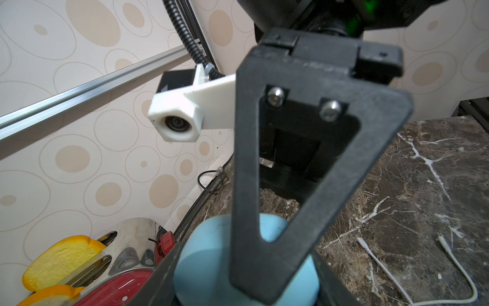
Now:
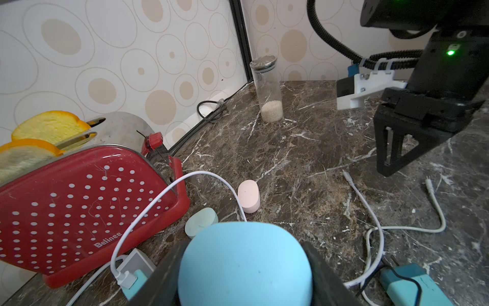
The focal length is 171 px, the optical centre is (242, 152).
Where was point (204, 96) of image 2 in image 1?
[203, 167]
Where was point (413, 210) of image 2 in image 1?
[439, 276]
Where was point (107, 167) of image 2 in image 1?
[125, 298]
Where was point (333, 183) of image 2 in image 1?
[350, 252]
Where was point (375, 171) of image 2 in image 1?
[386, 232]
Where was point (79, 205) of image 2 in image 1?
out of view
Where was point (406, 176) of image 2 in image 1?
[418, 234]
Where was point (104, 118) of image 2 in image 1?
[115, 232]
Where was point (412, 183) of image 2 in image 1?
[426, 241]
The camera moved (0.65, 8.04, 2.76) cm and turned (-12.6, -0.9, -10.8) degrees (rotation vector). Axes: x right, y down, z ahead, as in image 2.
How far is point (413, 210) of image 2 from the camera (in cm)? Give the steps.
Match in image 1: (439, 276)
Lens distortion: small, but non-square pixels can throw off triangulation
Depth by eye ≈ 25.0 cm
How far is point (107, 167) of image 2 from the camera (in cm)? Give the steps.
Match in image 1: (125, 298)
Lens distortion: small, but non-square pixels can throw off triangulation
Depth by eye ≈ 24.6 cm
